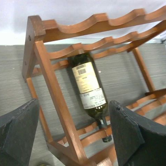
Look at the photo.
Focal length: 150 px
From where this photo was taken, how far away is the bottle near (88, 86)?
41.3 centimeters
